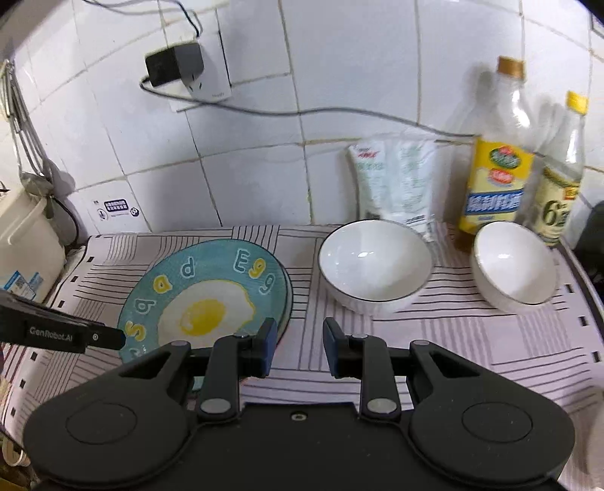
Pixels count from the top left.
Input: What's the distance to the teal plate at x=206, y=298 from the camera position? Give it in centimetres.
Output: The camera is 31.3 centimetres from the teal plate at x=206, y=298.
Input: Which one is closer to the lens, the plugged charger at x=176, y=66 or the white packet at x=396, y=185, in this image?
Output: The plugged charger, by the look of it.
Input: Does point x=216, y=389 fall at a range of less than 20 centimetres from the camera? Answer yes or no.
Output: yes
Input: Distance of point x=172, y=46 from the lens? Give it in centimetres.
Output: Approximately 19.6 centimetres.
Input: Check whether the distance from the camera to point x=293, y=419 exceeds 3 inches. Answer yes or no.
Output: no
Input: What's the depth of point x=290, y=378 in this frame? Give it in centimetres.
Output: The depth is 25.2 centimetres.
